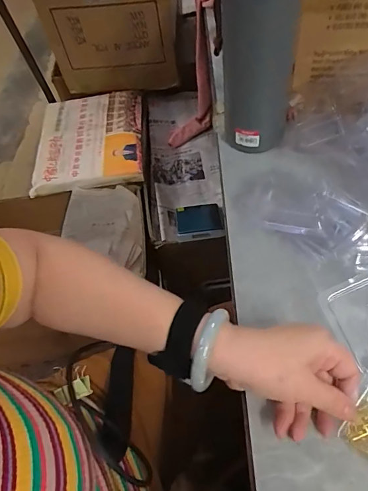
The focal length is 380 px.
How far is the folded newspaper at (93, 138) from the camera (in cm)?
99.4
